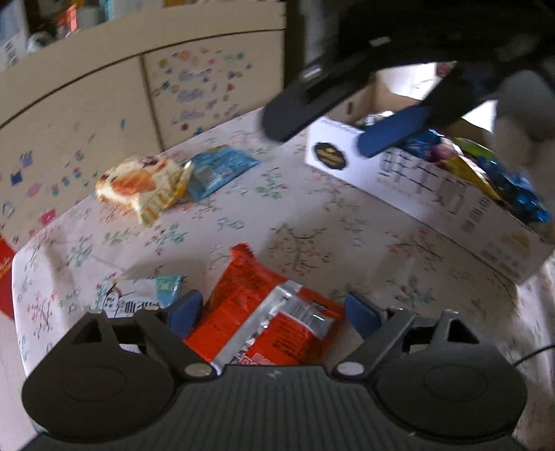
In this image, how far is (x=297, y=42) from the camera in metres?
0.434

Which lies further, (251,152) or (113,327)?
(251,152)

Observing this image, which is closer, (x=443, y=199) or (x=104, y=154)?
(x=443, y=199)

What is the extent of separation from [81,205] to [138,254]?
149mm

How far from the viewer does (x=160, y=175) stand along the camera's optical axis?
0.725 feet

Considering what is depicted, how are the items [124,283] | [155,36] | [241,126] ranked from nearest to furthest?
[124,283]
[155,36]
[241,126]

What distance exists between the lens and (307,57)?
45.0cm

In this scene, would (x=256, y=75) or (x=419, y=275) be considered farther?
(x=256, y=75)

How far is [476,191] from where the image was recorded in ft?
0.528

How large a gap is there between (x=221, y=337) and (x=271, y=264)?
0.295 ft

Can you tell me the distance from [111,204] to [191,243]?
13.8 cm

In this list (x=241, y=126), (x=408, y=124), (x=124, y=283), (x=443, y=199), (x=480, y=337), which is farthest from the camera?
(x=241, y=126)

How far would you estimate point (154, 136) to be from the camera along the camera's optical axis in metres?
0.314

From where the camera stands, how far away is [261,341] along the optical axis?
107 millimetres

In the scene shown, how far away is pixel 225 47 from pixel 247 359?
0.397 metres

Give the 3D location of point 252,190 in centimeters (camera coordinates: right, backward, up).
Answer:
(-2.2, -25.7, 4.3)

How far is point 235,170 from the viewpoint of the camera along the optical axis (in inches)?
10.61

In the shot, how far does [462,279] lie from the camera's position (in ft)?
0.577

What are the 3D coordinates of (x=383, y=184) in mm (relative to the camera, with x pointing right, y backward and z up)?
(104, -230, 47)

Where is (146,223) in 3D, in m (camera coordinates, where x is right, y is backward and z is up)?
(-0.112, -0.208, 0.008)

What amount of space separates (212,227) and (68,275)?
156 millimetres

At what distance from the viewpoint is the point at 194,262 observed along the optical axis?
0.199 m

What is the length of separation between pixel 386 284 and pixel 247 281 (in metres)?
0.111
